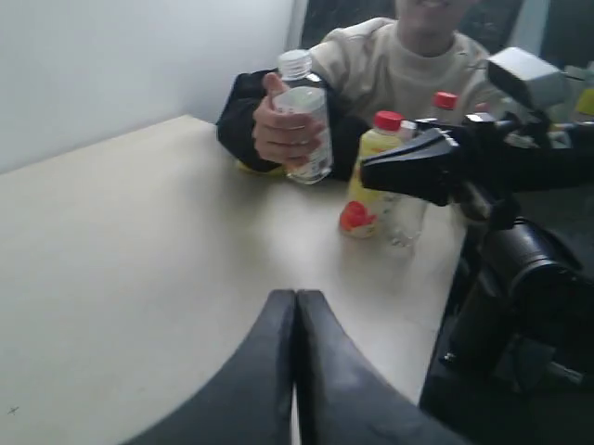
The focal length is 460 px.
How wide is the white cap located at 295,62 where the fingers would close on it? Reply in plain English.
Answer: Looks like 3.8 cm.
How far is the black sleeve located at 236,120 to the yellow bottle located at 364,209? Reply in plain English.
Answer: It comes to 24.9 cm.
